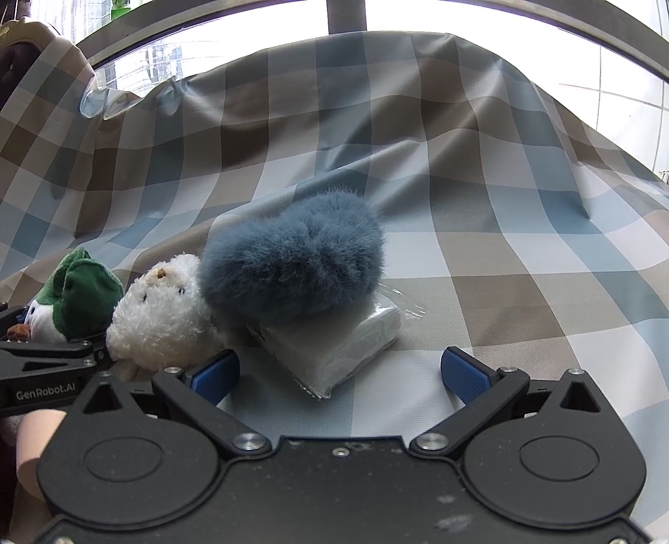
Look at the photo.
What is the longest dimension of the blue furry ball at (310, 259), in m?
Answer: 0.083 metres
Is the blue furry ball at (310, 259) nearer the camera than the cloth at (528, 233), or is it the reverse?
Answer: the blue furry ball
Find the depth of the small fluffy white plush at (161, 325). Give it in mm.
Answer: 130 millimetres
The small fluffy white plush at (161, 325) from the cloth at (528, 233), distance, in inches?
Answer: 11.1 inches
